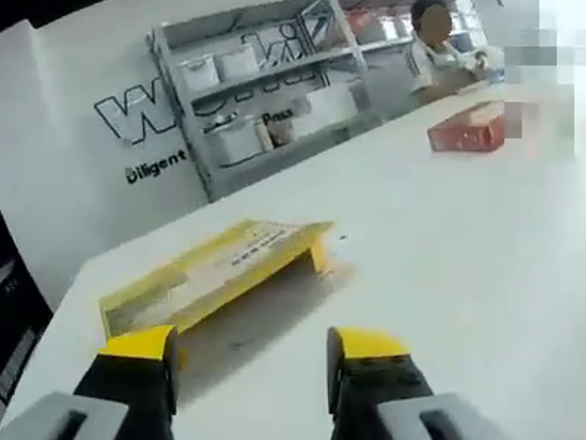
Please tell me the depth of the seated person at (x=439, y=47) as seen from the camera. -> 1.44 m.
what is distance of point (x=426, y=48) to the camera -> 1.45 m.
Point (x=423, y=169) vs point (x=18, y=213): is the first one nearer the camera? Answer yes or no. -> Yes.
